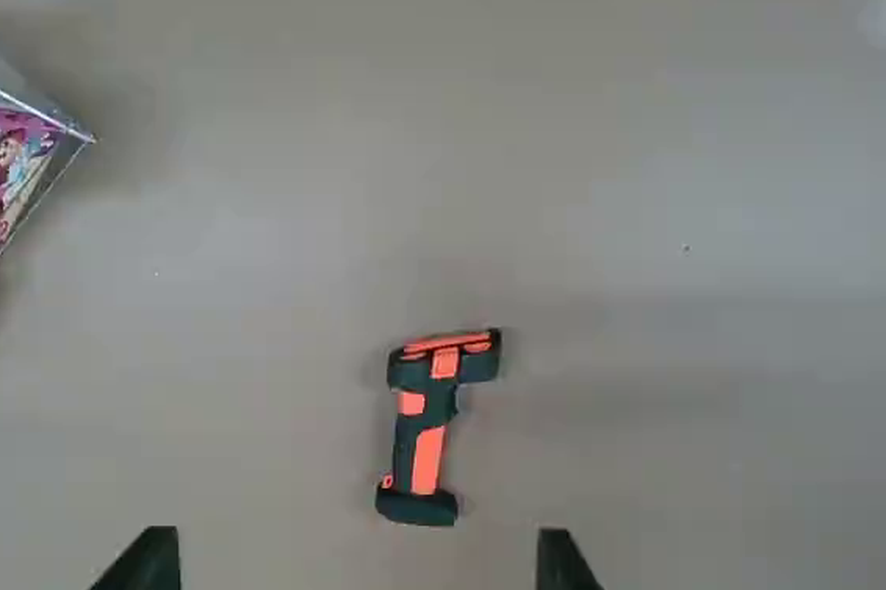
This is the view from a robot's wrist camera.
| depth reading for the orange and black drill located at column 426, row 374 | 537 mm. |
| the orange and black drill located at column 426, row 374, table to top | 61 mm. |
